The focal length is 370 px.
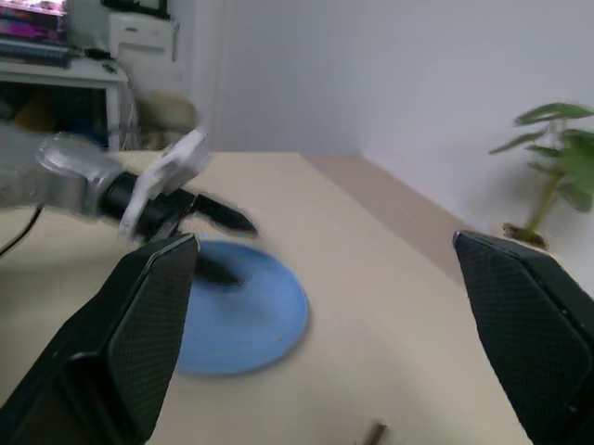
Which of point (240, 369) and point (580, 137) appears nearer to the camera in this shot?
point (240, 369)

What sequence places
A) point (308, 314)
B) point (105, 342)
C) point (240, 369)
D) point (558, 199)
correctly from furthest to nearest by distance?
1. point (558, 199)
2. point (308, 314)
3. point (240, 369)
4. point (105, 342)

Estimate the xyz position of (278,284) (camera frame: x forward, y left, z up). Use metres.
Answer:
(0.427, 0.015, -0.072)

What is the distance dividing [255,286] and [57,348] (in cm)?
37.3

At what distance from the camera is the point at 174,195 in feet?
1.18

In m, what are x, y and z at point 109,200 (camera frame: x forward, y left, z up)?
(0.337, 0.168, 0.020)

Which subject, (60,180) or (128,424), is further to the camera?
(60,180)

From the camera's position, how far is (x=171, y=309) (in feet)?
0.26

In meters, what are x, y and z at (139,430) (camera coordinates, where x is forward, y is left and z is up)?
(0.066, 0.028, -0.038)

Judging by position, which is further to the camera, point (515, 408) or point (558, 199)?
point (558, 199)

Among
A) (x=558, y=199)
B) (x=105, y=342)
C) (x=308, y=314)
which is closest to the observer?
(x=105, y=342)

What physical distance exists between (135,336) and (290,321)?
334mm

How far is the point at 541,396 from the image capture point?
67 millimetres

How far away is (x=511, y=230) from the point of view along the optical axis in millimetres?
576

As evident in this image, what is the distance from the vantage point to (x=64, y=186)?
1.079ft

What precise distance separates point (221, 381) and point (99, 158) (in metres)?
0.24

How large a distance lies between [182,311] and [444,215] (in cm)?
72.0

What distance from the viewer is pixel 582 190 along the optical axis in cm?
48.6

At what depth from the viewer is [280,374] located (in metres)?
0.34

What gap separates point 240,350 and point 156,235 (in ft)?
0.44

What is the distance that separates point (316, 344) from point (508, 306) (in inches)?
12.62

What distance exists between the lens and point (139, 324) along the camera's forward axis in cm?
6.5

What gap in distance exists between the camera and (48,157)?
32.3 centimetres
